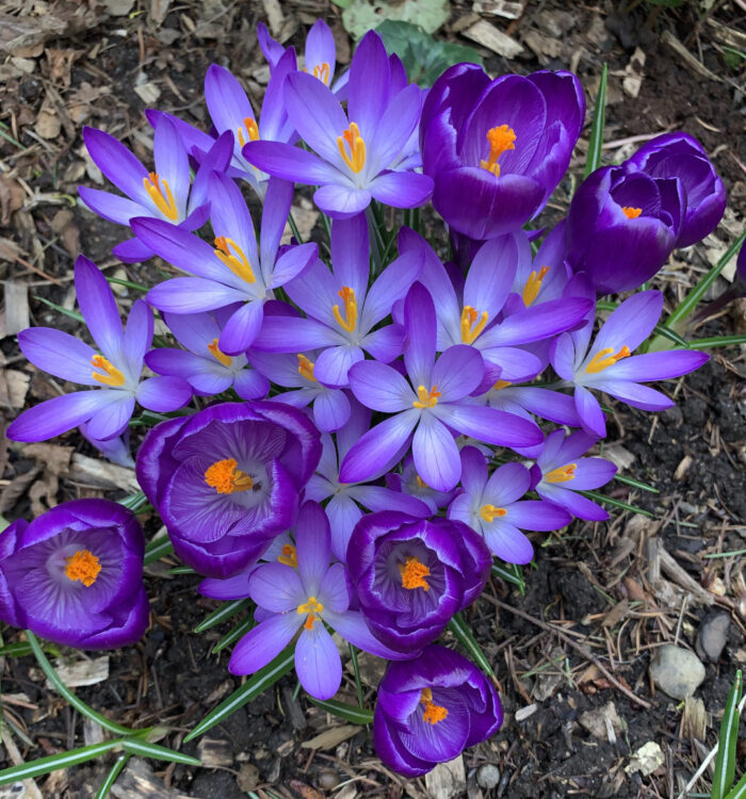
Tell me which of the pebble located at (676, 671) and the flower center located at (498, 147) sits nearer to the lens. The flower center
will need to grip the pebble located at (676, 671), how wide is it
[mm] 19 mm
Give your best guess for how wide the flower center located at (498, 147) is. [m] 0.008 m
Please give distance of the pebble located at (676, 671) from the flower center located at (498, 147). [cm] 22.3 cm
